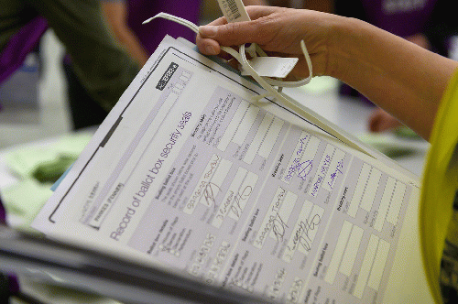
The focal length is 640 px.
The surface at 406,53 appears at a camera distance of 0.62m.
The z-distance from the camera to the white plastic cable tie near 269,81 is 0.61m.
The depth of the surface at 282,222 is 0.55m.
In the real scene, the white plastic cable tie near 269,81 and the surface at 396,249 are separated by 0.19m, point to point.
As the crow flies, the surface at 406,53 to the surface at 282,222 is 0.21m.
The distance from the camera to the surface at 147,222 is 0.52m.
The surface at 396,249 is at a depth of 0.58m.
